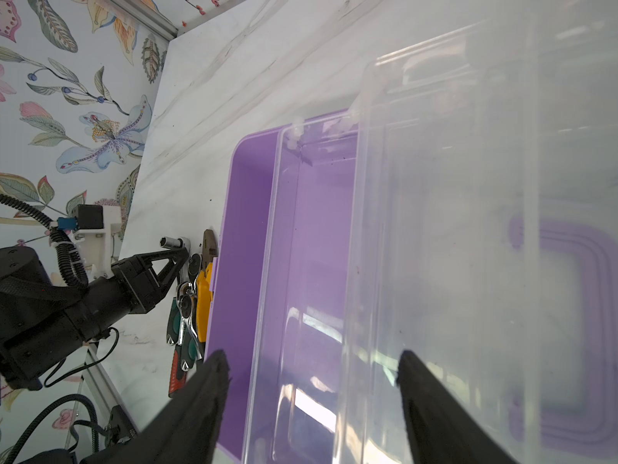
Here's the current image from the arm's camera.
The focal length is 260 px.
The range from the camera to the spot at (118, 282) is 33 cm.
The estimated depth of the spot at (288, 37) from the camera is 35 cm.
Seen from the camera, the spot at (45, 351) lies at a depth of 27 cm.
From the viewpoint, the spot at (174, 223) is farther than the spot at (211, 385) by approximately 39 cm.
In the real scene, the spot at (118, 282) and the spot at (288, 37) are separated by 38 cm, point to point.
